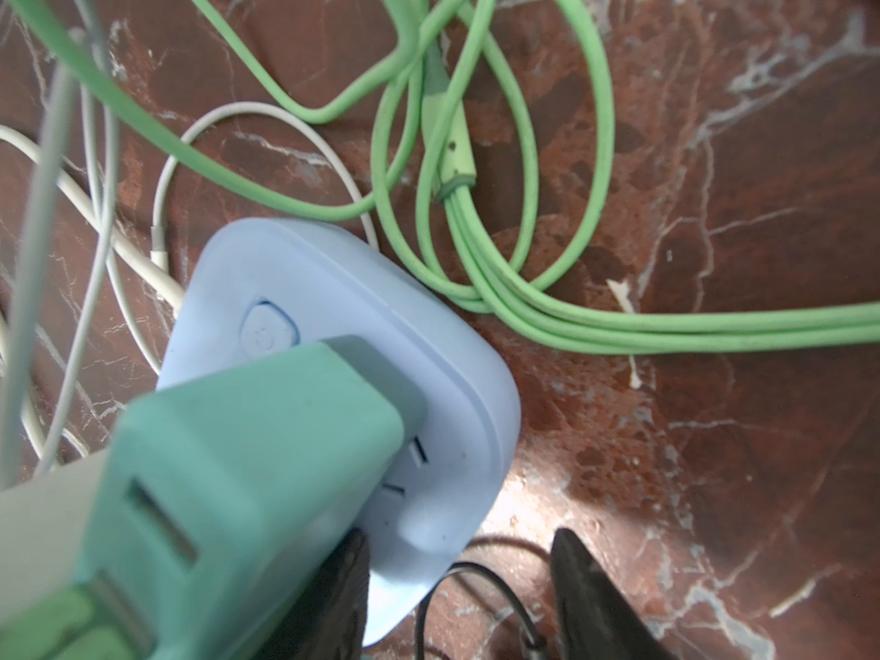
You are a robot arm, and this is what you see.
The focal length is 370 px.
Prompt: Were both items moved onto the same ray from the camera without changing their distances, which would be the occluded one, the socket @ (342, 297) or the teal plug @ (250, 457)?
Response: The socket.

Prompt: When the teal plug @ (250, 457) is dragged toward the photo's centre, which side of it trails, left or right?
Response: Left.

